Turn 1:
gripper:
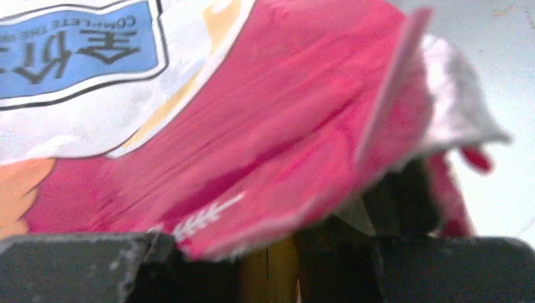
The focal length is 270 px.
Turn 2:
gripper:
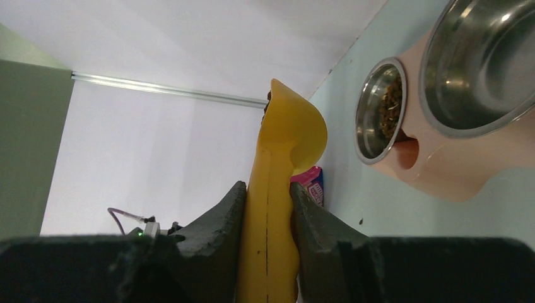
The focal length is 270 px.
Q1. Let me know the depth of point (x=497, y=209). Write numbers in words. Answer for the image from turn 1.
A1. one hundred ninety-four millimetres

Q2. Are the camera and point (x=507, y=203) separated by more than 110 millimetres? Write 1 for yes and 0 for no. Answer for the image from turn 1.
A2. 1

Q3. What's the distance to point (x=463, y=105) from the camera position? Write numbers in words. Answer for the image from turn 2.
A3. two hundred thirty-five millimetres

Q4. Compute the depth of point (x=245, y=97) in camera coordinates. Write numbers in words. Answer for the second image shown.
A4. one thousand one hundred fifty-five millimetres

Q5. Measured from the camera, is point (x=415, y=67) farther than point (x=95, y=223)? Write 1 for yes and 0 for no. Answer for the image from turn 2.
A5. 0

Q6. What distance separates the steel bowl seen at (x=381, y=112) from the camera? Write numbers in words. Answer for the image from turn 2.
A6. three hundred fifty-five millimetres

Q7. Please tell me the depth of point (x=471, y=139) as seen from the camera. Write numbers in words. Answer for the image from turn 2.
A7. one hundred ninety millimetres

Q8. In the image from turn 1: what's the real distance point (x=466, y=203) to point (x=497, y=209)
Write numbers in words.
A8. nineteen millimetres

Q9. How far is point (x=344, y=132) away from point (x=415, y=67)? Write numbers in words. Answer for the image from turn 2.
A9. three hundred fourteen millimetres

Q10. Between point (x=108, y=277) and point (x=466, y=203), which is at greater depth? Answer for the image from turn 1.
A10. point (x=466, y=203)

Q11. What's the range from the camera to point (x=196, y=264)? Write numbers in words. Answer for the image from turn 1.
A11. fifty-one millimetres

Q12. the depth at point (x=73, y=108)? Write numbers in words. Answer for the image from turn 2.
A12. one thousand ninety-eight millimetres

